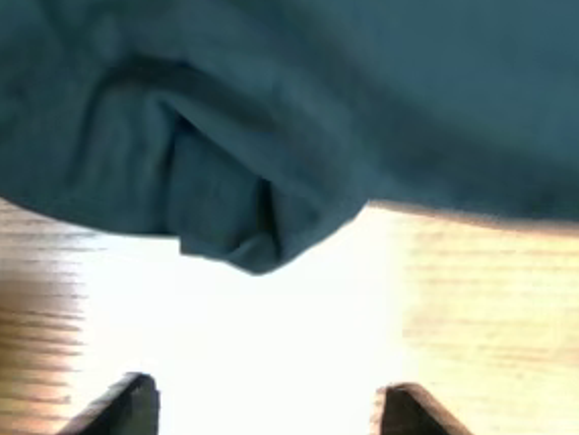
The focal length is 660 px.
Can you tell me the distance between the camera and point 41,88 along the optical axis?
10.00 inches

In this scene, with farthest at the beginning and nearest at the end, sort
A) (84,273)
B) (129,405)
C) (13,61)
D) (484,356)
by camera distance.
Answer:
(484,356), (84,273), (13,61), (129,405)

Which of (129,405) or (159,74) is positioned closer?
(129,405)

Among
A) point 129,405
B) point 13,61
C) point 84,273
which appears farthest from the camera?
point 84,273

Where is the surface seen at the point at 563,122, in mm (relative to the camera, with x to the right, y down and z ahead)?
(126, -44, 305)

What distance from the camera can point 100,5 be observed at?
248 mm

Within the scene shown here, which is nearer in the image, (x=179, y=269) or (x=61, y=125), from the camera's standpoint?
(x=61, y=125)

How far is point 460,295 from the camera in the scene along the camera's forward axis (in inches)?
12.82

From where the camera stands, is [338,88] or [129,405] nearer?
[129,405]

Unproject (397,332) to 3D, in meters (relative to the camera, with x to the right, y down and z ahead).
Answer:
(0.052, 0.055, 0.325)

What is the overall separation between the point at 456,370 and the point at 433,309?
0.127ft

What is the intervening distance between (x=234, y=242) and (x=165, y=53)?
0.087 metres

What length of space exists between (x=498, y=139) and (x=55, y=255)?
202 mm

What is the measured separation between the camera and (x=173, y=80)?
0.263m

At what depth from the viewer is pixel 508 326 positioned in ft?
1.109

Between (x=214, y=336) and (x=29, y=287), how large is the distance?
0.084 m

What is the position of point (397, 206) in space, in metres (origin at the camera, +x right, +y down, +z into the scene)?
(0.049, -0.005, 0.302)

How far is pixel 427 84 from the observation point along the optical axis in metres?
0.285

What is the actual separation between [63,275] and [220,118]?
95mm

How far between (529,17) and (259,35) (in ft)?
0.391

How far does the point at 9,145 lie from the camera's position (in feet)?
0.848

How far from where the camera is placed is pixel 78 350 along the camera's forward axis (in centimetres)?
29.5

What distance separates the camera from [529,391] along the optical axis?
13.98 inches
